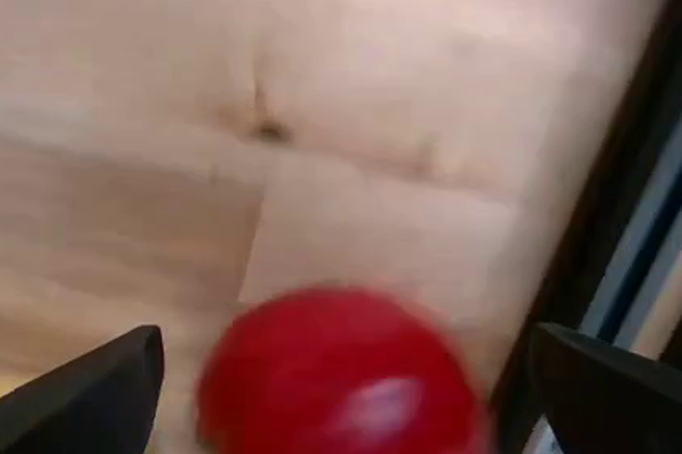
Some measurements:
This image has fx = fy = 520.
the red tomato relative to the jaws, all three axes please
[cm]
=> 0.2 centimetres left, 2.0 centimetres down and 0.0 centimetres forward in the gripper frame.
